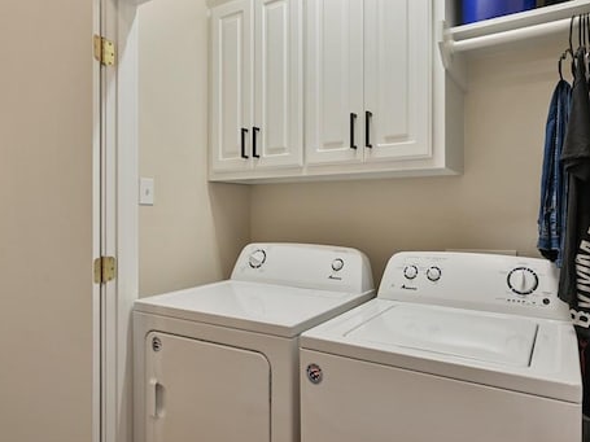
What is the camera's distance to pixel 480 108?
1.75 meters

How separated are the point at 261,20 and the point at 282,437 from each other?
72.0 inches

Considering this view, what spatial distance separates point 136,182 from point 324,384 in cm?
110

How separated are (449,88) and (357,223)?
2.69 ft

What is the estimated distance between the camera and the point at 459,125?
1.73 meters

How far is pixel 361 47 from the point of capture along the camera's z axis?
5.71ft

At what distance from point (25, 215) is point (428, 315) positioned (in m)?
1.54

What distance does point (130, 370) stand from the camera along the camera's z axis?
1.71 meters

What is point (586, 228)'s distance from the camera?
1176mm

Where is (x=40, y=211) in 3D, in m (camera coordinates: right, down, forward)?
(-0.93, -0.04, 1.62)

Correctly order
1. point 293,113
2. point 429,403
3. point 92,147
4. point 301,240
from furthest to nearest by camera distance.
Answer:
1. point 301,240
2. point 293,113
3. point 92,147
4. point 429,403

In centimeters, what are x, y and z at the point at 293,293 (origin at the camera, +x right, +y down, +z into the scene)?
(0, 32, 181)

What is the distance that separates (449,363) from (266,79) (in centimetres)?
158

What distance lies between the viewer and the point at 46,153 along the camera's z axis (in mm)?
1610

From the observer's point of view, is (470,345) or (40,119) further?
(40,119)

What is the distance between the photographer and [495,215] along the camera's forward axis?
1.71 metres

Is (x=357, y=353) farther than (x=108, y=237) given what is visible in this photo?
No

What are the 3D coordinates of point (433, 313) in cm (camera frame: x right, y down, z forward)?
(52, 34, 146)

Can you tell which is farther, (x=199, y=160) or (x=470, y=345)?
(x=199, y=160)

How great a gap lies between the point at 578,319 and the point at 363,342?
2.34 ft

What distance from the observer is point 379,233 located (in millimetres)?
2045

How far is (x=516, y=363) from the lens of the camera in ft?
3.13

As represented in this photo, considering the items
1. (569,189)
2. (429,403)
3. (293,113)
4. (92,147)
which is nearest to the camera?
(429,403)
